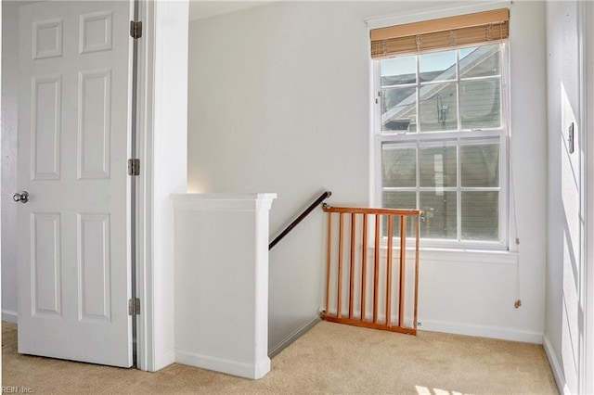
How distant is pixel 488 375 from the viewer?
2.08 m

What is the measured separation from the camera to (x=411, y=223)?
2889 millimetres

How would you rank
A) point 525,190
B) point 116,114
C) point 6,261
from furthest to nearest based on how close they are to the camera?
point 6,261
point 525,190
point 116,114

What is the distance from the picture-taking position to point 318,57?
311 centimetres

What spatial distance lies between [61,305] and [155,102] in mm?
1213

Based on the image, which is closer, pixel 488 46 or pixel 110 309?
pixel 110 309

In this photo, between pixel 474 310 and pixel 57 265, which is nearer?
pixel 57 265

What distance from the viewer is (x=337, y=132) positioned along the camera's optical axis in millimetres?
3041

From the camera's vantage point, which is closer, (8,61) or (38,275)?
(38,275)

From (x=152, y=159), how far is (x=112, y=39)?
2.19ft

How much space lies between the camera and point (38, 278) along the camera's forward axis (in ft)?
7.59

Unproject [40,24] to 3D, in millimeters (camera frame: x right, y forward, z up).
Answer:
(-1430, 2332, 964)

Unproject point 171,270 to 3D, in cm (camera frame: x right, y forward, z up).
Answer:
(-68, 226, -39)

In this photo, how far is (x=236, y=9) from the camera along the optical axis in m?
3.40

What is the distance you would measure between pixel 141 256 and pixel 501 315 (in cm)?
218

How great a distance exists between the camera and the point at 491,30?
2635mm

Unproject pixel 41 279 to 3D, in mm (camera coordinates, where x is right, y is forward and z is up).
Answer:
(-1409, 2307, -453)

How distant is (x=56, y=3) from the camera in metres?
2.29

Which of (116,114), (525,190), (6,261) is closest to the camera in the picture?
(116,114)

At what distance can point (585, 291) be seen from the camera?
154cm

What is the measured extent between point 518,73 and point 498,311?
4.87 feet

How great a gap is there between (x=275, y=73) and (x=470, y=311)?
7.24ft

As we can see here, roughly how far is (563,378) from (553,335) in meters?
0.38
